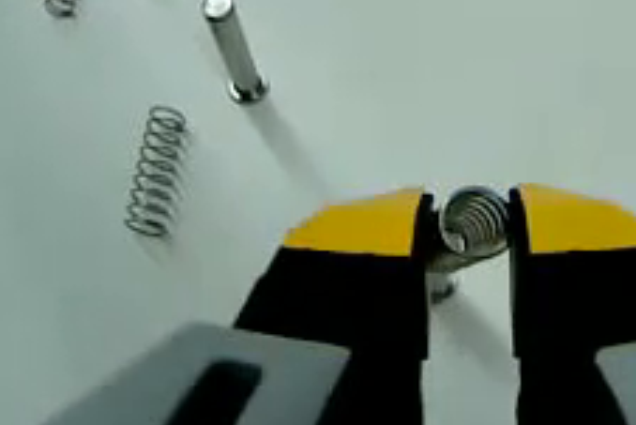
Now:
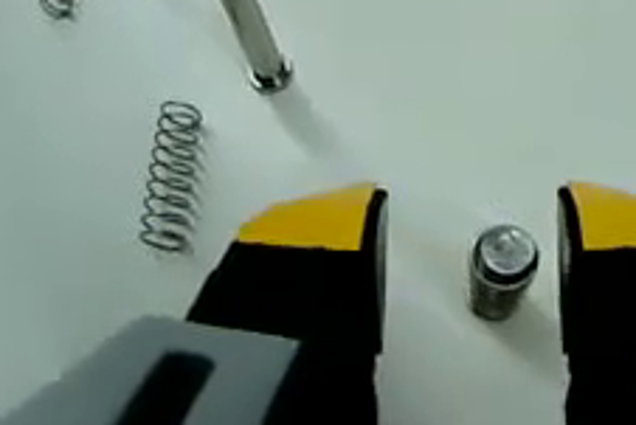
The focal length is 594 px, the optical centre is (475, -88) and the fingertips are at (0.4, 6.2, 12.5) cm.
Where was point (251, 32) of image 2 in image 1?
[233, 50]
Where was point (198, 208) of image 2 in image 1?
[178, 201]
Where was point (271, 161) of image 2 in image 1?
[247, 166]
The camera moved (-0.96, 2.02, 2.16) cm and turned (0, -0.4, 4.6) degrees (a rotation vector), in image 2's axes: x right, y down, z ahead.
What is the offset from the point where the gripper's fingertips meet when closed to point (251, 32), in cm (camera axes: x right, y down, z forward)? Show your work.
Same point in image 1: (233, 50)
Lens distortion: too large to triangulate
Depth ≈ 17.9 cm
Right of the camera ≈ -7.2 cm
Down from the camera ≈ 3.9 cm
Offset = (right, down, depth) - fingertips = (-7.2, 3.9, 17.9) - (0.4, 6.2, 12.5) = (-7.6, -2.3, 5.4) cm
Would the fingertips close on that exact spot? no
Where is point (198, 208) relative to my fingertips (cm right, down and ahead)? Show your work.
Same point in image 1: (178, 201)
Lens distortion: too large to triangulate
Depth ≈ 16.3 cm
Right of the camera ≈ -9.1 cm
Down from the camera ≈ 9.8 cm
Offset = (right, down, depth) - fingertips = (-9.1, 9.8, 16.3) - (0.4, 6.2, 12.5) = (-9.5, 3.6, 3.8) cm
Would the fingertips close on that exact spot? no
